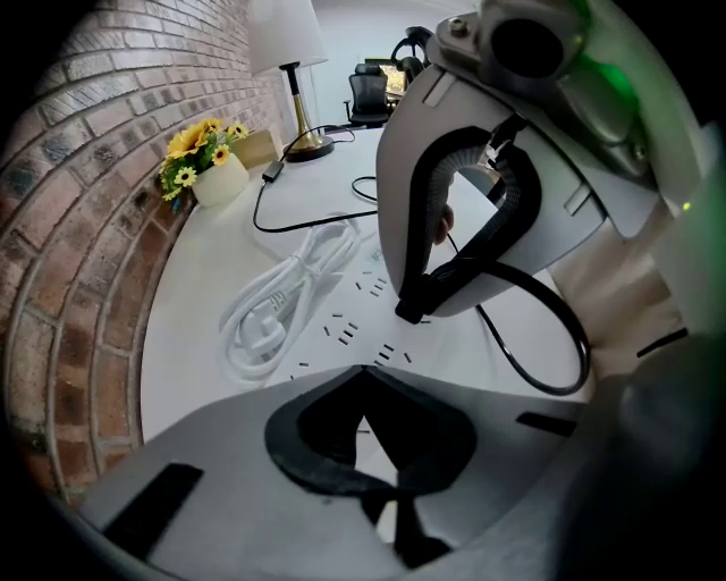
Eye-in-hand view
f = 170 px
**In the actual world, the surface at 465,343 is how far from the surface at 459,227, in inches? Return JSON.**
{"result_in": 6.0}

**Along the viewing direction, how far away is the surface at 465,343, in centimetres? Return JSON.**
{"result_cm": 13.5}

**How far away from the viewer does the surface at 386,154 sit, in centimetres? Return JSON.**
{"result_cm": 6.3}

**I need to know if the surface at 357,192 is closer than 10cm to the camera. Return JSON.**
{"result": false}

